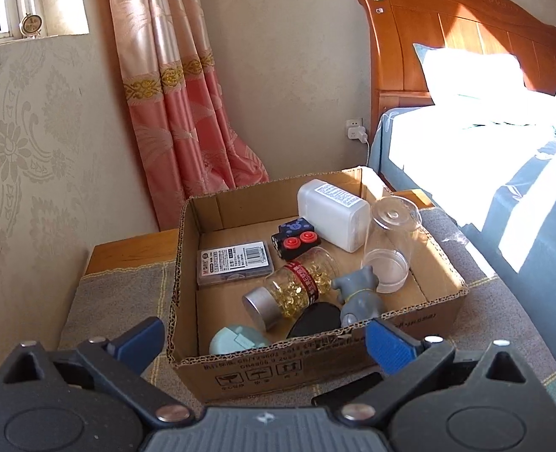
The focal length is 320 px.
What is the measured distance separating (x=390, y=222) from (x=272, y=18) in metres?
1.231

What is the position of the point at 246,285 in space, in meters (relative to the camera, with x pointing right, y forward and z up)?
(-0.035, 0.345, -0.066)

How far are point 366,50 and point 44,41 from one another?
1.317m

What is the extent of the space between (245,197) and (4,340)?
0.345 meters

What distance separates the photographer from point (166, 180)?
846 millimetres

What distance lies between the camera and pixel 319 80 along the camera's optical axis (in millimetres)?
1323

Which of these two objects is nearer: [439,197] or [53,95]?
[53,95]

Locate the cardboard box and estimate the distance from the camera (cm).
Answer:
(416, 314), 22.5 cm

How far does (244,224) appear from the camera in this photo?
0.441 meters

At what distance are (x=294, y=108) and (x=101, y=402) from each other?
144.6cm

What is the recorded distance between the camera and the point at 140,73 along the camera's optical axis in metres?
0.659

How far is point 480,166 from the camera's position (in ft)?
2.602

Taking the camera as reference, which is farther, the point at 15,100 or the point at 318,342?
the point at 15,100

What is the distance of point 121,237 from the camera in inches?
24.56

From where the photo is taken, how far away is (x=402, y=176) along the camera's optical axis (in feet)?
3.829

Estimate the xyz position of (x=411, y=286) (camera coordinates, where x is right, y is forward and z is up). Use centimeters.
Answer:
(14.8, 32.1, -6.5)

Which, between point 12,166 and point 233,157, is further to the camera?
point 233,157

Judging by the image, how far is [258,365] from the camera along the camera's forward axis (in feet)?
0.722
